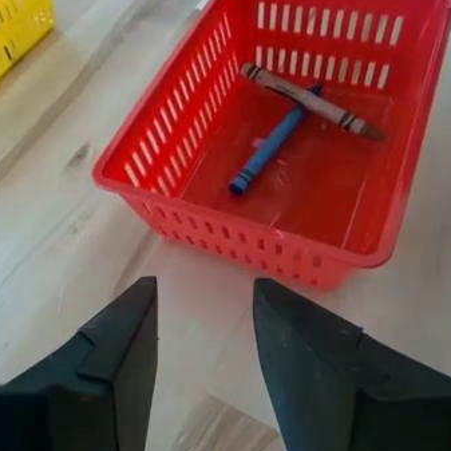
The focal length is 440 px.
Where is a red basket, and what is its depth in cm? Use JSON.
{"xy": [355, 36], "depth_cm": 22.3}
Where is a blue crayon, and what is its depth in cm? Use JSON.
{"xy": [284, 130], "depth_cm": 22.8}
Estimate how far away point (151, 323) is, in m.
0.085
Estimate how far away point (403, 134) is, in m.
0.172
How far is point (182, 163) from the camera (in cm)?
22.8
